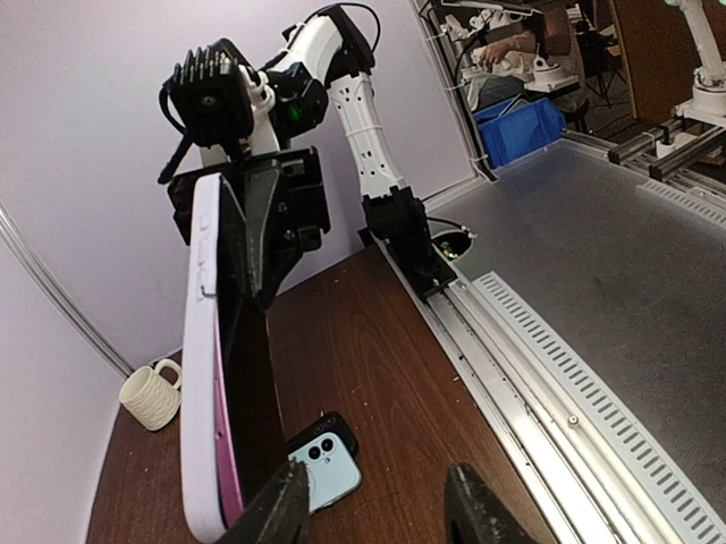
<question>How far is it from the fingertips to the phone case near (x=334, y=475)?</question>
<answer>About 335 millimeters.</answer>
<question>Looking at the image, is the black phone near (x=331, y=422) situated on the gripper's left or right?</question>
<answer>Left.</answer>
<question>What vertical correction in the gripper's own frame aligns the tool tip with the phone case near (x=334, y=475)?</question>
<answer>265 millimeters down.</answer>
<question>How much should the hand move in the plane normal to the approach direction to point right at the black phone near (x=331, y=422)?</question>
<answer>56 millimeters left / 258 millimeters down.</answer>
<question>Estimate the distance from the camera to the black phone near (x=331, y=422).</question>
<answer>About 454 millimeters.</answer>
